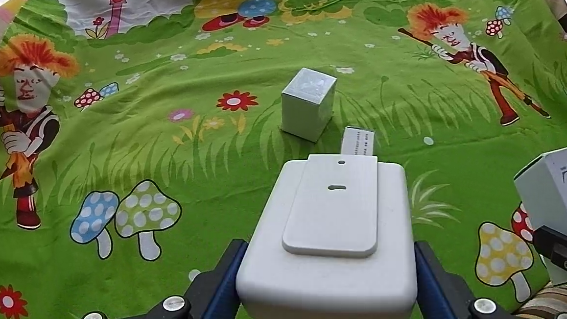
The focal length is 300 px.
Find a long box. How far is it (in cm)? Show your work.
Location: (358, 142)
Edges: (341, 140), (374, 142)
Apparent size = √((374 - 341)² + (142 - 140)²) = 33 px
True size ≈ 2.4 cm
Depth = focal length · true size / apparent size = 300 · 2.4 / 33 = 21.8 cm
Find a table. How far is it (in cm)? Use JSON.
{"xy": [148, 130], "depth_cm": 25.1}
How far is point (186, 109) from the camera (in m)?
0.27
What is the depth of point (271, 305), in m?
0.09
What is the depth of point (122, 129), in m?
0.25
